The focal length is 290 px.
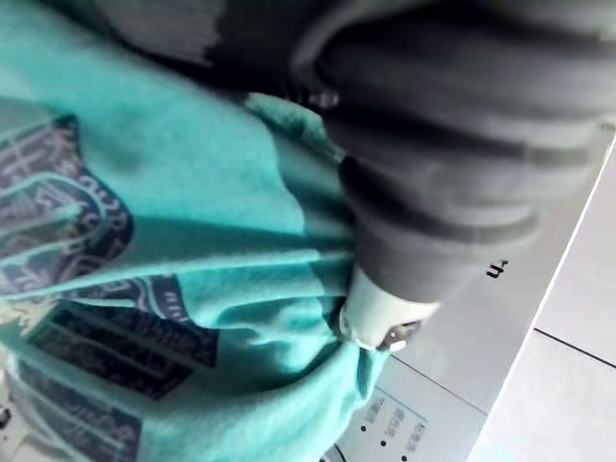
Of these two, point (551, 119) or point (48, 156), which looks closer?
point (551, 119)

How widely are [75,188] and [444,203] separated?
0.299 ft

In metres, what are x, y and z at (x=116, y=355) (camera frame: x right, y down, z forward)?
(-0.050, 0.029, 0.074)

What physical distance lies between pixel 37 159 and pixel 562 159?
0.406 feet

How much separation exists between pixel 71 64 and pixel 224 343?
0.250 feet

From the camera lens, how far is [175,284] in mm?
76

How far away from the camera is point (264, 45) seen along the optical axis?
6.1 centimetres

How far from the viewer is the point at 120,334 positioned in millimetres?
77

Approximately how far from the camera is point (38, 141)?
74mm

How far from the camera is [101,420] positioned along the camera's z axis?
0.247ft

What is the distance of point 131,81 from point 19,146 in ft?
0.12

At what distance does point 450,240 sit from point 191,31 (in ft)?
0.25

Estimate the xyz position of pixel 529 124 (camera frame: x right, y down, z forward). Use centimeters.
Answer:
(4.1, -2.2, 5.5)

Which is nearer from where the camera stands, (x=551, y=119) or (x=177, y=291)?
(x=551, y=119)

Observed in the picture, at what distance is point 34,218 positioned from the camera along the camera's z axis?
0.252 feet

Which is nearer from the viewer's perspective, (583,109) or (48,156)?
(583,109)

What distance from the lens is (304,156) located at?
0.07 meters

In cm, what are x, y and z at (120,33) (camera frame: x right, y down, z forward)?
(-4.6, -4.9, 6.8)

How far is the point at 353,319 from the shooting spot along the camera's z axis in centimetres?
8.7

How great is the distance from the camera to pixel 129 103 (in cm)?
6.9
